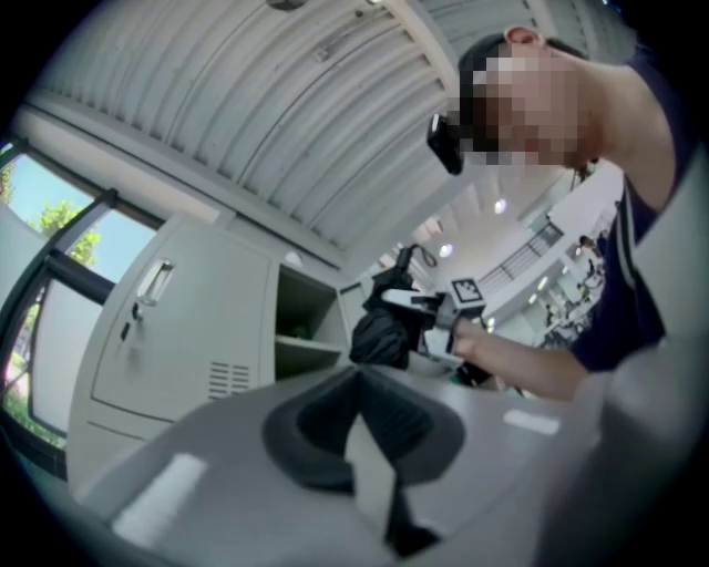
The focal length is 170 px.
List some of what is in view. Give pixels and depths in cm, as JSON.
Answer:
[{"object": "umbrella", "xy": [382, 326], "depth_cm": 28.5}]

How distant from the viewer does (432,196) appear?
4.383 ft

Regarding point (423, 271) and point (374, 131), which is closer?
point (374, 131)

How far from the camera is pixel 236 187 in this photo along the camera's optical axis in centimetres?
103.5

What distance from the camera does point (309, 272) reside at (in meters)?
0.57

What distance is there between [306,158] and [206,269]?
1.26 meters

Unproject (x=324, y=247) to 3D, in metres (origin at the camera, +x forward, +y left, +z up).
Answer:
(1.589, 0.315, 0.355)

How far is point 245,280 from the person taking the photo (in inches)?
13.96

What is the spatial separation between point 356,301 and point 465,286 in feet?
1.27

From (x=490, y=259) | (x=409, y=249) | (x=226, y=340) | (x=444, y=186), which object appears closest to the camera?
(x=226, y=340)

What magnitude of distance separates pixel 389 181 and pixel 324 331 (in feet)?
4.75

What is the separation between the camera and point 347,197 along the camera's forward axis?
143.0 cm

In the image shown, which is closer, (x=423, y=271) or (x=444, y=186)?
(x=444, y=186)

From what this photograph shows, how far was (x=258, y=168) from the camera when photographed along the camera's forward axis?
1.04 m

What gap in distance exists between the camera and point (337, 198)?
1.41m

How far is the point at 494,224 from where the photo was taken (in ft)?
15.51

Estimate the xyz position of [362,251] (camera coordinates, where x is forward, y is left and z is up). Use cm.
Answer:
(166.1, -6.6, 32.2)

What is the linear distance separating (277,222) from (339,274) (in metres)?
0.81
